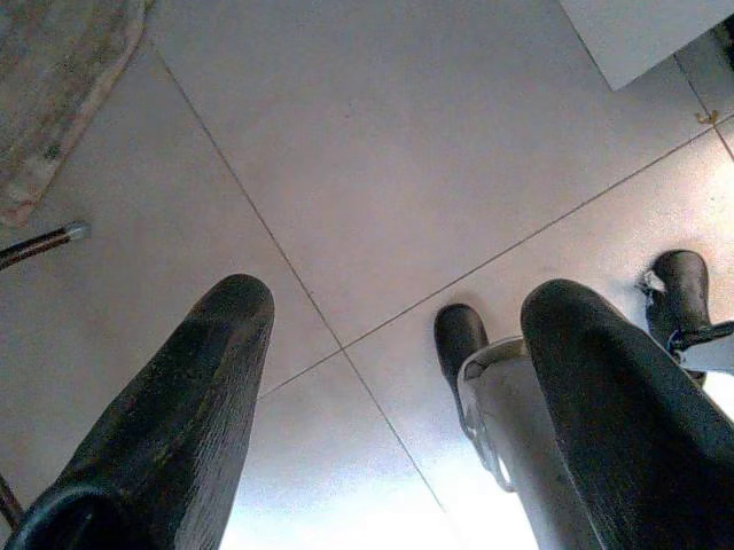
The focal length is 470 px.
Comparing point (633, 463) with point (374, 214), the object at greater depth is point (374, 214).
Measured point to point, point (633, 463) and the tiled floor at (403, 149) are 58.6cm apart.
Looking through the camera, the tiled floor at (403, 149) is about 61.9cm away.
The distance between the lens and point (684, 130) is 59.2cm.
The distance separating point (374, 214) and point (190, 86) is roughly 31.0cm.
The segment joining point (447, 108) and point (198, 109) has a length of 33.9cm.
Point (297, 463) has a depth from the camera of 66.4cm.
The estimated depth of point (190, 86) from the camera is 63.7cm.
